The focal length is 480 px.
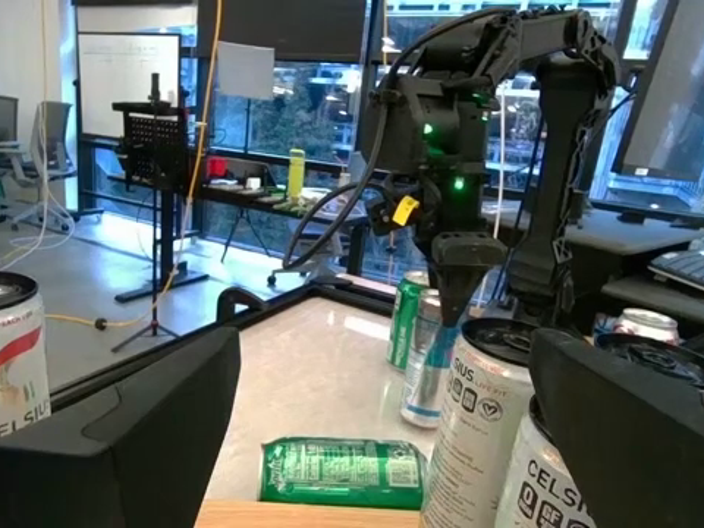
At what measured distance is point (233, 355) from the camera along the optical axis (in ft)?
0.330

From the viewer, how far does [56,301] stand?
8.676 ft

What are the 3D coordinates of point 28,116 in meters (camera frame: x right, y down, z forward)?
(-2.701, -1.230, 3.801)

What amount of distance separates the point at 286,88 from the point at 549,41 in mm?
3353

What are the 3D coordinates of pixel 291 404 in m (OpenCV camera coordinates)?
(-0.066, 0.151, 0.508)

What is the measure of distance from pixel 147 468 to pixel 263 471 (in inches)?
11.18

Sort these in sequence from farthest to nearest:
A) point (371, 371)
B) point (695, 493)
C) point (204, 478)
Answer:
1. point (371, 371)
2. point (204, 478)
3. point (695, 493)

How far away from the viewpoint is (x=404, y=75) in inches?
14.66

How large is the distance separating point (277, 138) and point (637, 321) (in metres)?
3.381

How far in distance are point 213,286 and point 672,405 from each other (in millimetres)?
3290

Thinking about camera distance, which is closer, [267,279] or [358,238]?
[358,238]

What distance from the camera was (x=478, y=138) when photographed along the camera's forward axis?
1.388ft

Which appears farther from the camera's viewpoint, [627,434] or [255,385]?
[255,385]

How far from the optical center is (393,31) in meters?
3.359

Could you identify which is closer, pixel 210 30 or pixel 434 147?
pixel 434 147

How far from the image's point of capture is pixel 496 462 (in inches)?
8.38

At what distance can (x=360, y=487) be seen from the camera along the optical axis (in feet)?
1.059

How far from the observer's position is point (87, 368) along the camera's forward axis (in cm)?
200.7

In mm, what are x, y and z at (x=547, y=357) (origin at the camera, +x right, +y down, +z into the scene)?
(40, 19, 99)

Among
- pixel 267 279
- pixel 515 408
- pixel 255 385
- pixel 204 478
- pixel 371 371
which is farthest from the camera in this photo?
pixel 267 279

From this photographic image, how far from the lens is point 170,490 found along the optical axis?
72mm

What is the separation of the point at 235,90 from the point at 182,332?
5.714 feet

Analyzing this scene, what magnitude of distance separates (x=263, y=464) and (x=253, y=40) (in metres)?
3.698
